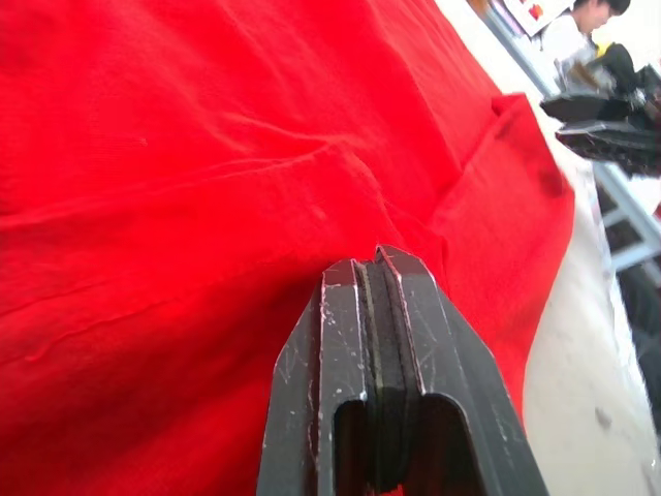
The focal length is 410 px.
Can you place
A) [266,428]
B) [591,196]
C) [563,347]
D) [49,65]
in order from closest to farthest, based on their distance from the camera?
[266,428]
[49,65]
[563,347]
[591,196]

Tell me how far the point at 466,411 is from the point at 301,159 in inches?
2.98

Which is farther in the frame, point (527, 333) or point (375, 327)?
point (527, 333)

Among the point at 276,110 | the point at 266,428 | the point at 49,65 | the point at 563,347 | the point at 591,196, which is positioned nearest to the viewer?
the point at 266,428

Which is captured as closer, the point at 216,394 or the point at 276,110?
the point at 216,394

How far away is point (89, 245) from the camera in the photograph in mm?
72

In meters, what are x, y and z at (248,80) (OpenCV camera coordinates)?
(-0.025, -0.051, 0.124)

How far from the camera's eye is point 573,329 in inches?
7.66

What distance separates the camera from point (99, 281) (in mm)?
70

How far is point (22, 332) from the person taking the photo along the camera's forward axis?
6.1 centimetres

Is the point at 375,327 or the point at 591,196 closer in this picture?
the point at 375,327

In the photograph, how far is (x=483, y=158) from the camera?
8.32 inches

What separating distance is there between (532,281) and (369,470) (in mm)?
136

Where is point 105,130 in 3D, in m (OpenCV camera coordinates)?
(-0.047, -0.025, 0.085)

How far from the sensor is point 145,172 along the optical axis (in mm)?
85

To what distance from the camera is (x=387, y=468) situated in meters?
0.061

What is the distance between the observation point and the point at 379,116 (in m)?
0.166

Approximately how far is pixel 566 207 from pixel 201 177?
0.794 feet

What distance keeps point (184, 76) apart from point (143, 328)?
69mm

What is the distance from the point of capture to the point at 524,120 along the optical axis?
27.4 centimetres

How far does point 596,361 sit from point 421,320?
6.78 inches

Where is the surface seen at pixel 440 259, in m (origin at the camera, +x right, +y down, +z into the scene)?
(0.035, 0.004, 0.131)

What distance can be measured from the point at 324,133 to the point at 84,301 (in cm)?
9.1
